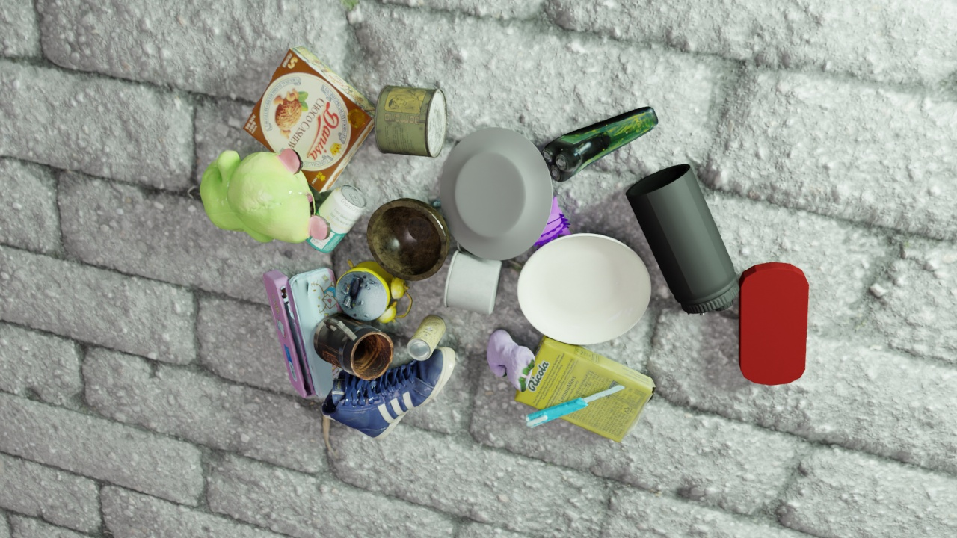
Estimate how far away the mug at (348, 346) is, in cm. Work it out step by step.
Opposite edges: (315, 329), (390, 363)
Real span across the view ≈ 12.4 cm
Apparent span = √((390 − 315)² + (363 − 329)²) = 82 px
Focal length ≈ 690 px
Depth = focal length × real span ÷ apparent span = 690 × 12.4 ÷ 82 = 104.3 cm
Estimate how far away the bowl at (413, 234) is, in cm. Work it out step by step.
Opposite edges: (366, 238), (450, 238)
Real span across the view ≈ 12.0 cm
Apparent span = 450 − 366 = 84 px
Depth = focal length × real span ÷ apparent span = 690 × 12.0 ÷ 84 = 98.6 cm
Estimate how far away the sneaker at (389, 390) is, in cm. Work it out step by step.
Opposite edges: (322, 406), (451, 375)
Real span across the view ≈ 20.5 cm
Apparent span = √((451 − 322)² + (406 − 375)²) = 133 px
Depth = focal length × real span ÷ apparent span = 690 × 20.5 ÷ 133 = 106.4 cm
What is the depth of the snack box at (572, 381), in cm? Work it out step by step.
Opposite edges: (532, 368), (641, 412)
Real span across the view ≈ 17.6 cm
Apparent span = √((641 − 532)² + (412 − 368)²) = 118 px
Depth = focal length × real span ÷ apparent span = 690 × 17.6 ÷ 118 = 102.9 cm
